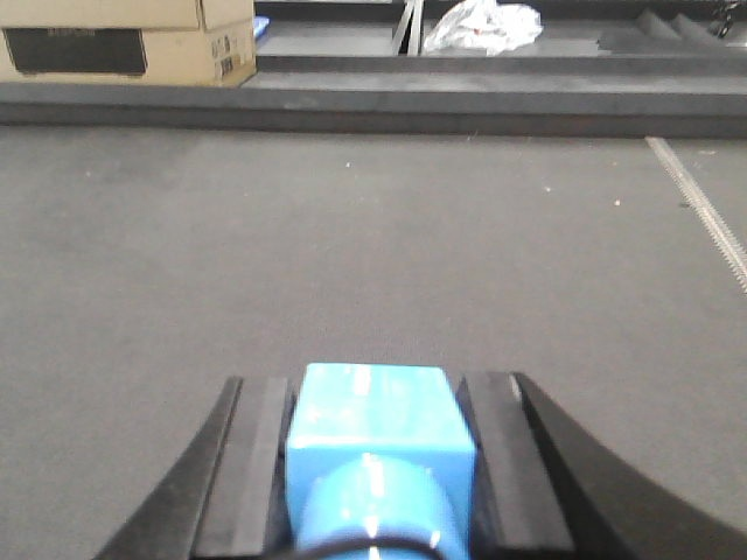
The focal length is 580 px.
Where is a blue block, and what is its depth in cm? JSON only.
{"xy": [385, 417], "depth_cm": 9.6}
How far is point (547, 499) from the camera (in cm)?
8.2
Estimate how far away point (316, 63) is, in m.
1.184
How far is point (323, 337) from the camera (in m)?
0.603
